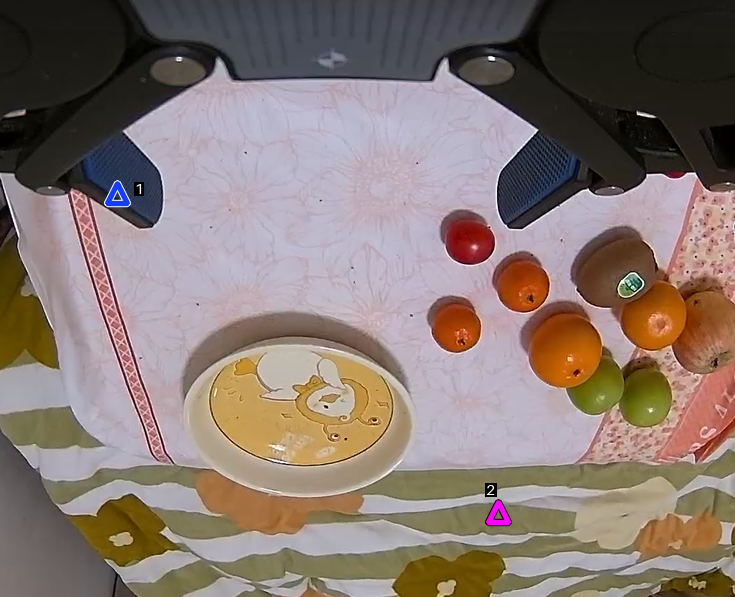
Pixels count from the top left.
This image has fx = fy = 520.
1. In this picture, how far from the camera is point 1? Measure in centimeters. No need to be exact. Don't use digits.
eleven centimetres
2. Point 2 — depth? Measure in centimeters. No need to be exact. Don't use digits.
ninety centimetres
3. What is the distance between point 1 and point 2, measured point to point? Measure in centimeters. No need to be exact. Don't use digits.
ninety-five centimetres
